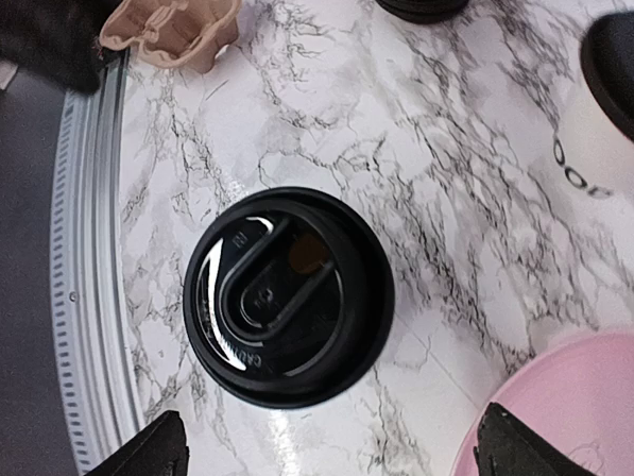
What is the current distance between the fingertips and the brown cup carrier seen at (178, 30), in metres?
about 0.394m

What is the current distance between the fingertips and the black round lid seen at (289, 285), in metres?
about 0.055m

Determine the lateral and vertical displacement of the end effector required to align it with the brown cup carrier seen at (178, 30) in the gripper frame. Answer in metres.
left by 0.158m, then up by 0.155m

